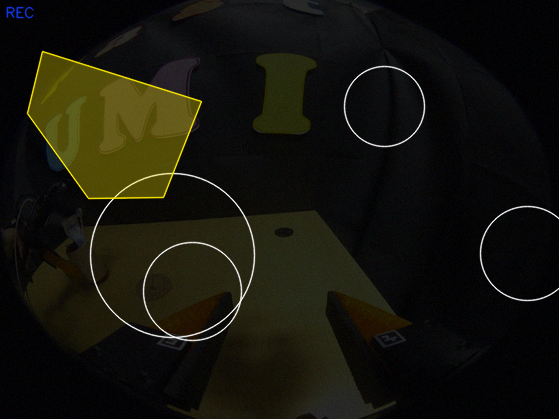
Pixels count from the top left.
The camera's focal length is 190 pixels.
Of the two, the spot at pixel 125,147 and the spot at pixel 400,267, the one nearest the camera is the spot at pixel 125,147.
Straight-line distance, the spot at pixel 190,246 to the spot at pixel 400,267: 676 mm.
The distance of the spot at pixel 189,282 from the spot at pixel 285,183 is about 417 mm.
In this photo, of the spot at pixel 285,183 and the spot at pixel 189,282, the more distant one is the spot at pixel 285,183.
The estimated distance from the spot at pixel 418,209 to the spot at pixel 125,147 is 936 mm.
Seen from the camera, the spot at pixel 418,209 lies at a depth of 456 mm.
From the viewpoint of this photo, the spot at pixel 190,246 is 445 mm away.
